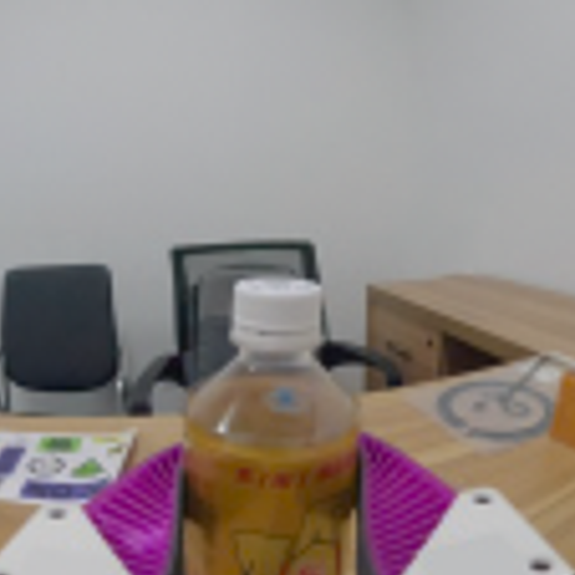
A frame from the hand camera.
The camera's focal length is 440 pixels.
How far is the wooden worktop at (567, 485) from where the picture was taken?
It's about 30.5 cm away.
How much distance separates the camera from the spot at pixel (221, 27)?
Roughly 141.8 cm.
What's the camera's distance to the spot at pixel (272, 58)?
That's 149.1 cm.
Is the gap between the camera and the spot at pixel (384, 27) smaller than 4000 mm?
Yep
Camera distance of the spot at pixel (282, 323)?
The camera is 11.6 cm from the spot at pixel (282, 323).
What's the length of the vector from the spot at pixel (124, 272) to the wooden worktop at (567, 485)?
Straight line: 142.2 cm.
